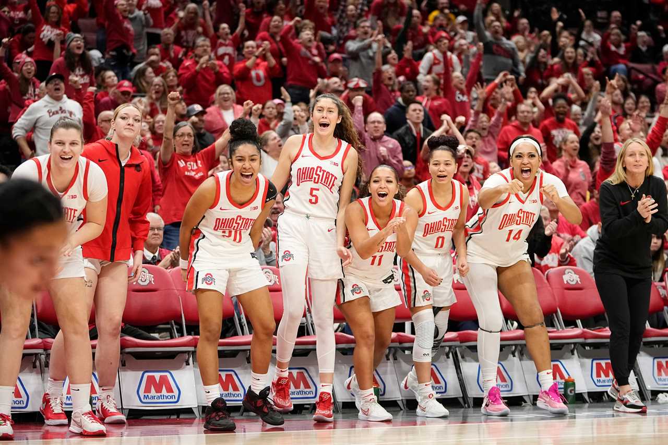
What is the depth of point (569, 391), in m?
15.40
